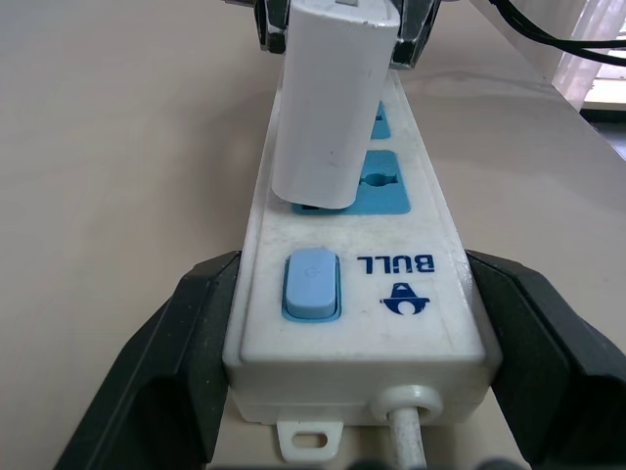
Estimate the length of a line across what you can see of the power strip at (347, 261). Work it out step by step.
True span ≈ 5.9 cm
Opposite edges: (235, 294), (455, 230)
Span in pixels = √((455 - 235)² + (294 - 230)²) = 229 px
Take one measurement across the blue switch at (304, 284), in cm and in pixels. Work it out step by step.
True span ≈ 1.2 cm
Opposite edges: (285, 284), (338, 284)
Span in pixels = 338 - 285 = 53 px
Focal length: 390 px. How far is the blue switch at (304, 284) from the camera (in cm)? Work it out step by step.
Depth = focal length · true span / span in pixels = 390 · 1.2 / 53 = 8.8 cm
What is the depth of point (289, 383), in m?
0.08
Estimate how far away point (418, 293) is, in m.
0.09
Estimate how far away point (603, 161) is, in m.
0.19
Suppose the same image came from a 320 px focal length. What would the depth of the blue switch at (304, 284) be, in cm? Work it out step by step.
Depth = focal length · true span / span in pixels = 320 · 1.2 / 53 = 7.2 cm
